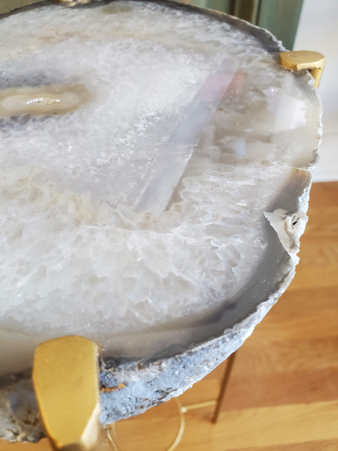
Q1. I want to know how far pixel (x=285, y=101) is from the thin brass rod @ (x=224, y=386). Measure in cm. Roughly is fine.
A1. Best guess: 62cm.

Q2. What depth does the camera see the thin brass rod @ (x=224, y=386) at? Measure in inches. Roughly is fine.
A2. It's roughly 47in from the lens.

